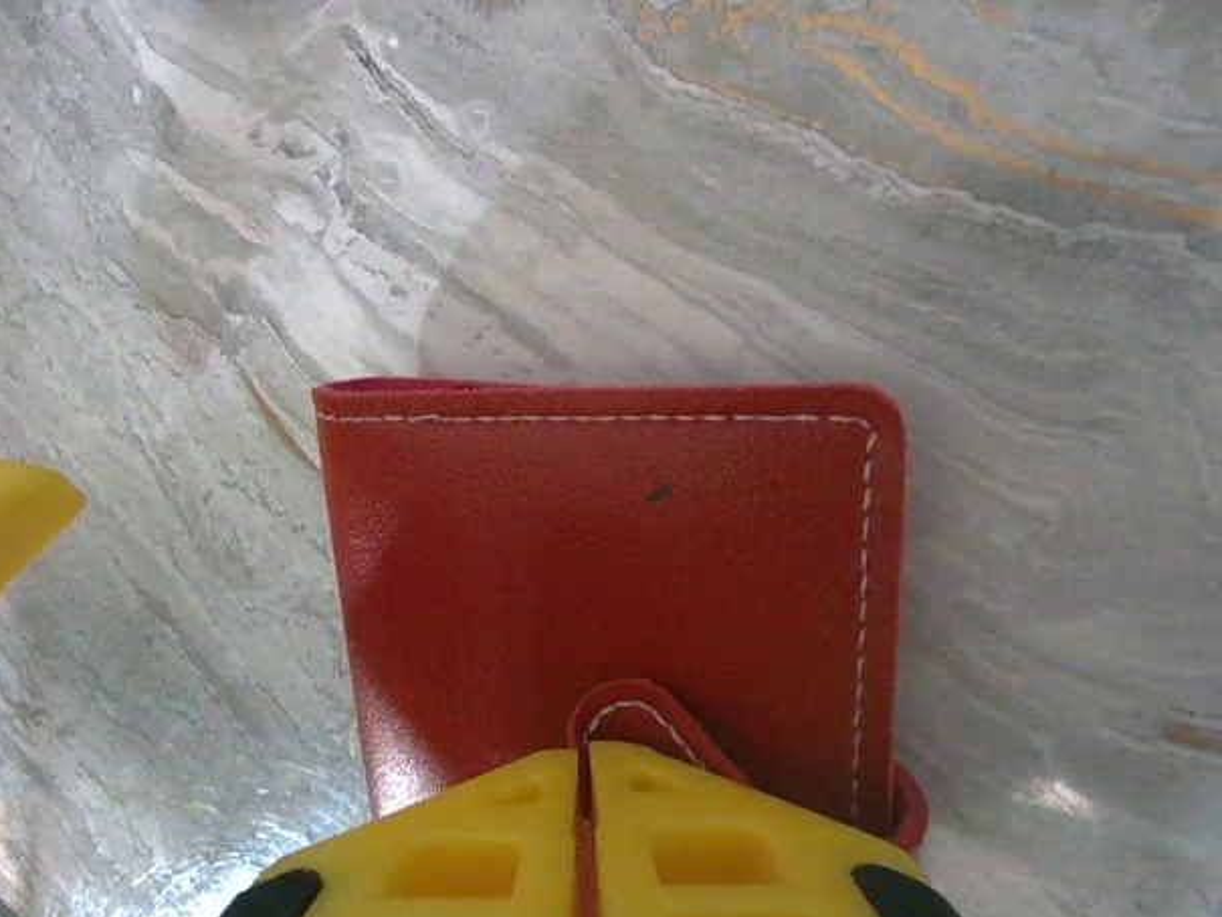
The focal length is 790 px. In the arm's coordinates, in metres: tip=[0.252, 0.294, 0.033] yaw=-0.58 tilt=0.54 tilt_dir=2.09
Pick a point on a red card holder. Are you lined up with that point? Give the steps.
Red card holder: at (546, 544)
Spot straight below the gripper: (652, 712)
Error right in the picture: about -0.006 m
Error up in the picture: about 0.029 m
Picture right, in the arm's axes = (cos(yaw), sin(yaw)) = (cos(-0.58), sin(-0.58)) = (0.836, -0.548)
Picture up, in the arm's axes = (-sin(yaw), cos(yaw)) = (0.548, 0.836)
Move = error right * picture right + error up * picture up = -0.006 * (0.836, -0.548) + 0.029 * (0.548, 0.836) = (0.011, 0.028) m
Goal = tip + move = (0.252, 0.294) + (0.011, 0.028) = (0.263, 0.322) m
Length of the move = sqrt(0.011^2 + 0.028^2) = 0.030 m
Lined up (within 0.02 m)? 0.030 >= 0.02, so no
